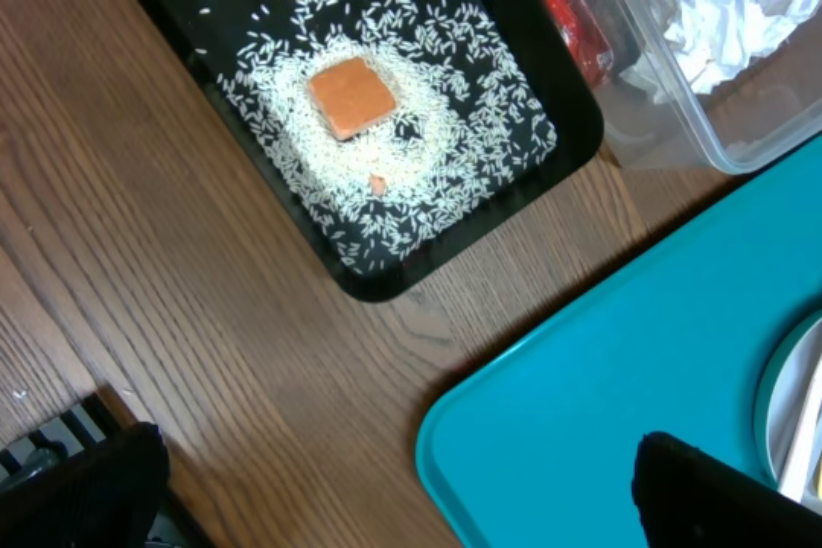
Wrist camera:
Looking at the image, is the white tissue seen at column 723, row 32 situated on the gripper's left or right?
Right, that's it.

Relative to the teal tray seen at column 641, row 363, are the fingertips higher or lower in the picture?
The fingertips are lower in the picture.

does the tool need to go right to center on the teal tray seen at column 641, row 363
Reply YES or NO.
YES

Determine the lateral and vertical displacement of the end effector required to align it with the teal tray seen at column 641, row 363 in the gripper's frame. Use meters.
It's 0.175 meters right and 0.143 meters down in the gripper's frame.

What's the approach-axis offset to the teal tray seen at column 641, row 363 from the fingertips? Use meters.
0.224 meters from the fingertips.

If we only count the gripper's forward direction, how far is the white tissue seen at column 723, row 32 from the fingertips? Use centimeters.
Estimated 25.9 centimeters.

